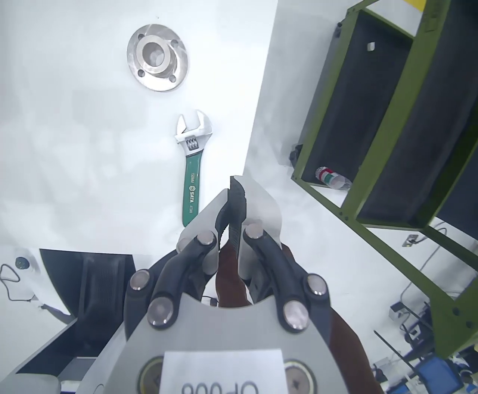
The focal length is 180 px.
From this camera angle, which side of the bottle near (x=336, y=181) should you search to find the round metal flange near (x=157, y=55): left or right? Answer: left
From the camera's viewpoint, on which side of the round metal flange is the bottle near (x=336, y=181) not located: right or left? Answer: left
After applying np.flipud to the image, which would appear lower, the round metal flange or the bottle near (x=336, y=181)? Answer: the round metal flange
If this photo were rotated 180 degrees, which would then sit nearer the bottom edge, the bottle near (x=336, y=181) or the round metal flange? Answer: the round metal flange
